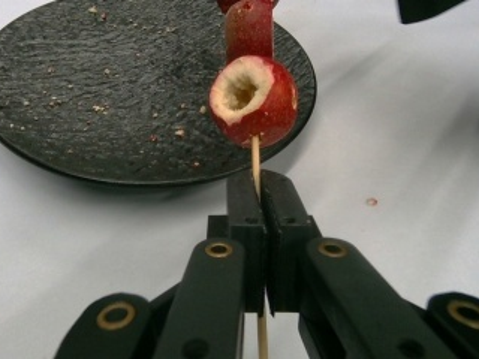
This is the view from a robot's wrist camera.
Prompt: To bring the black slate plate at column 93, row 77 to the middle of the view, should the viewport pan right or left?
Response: left

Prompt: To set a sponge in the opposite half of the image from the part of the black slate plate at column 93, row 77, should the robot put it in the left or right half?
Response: right

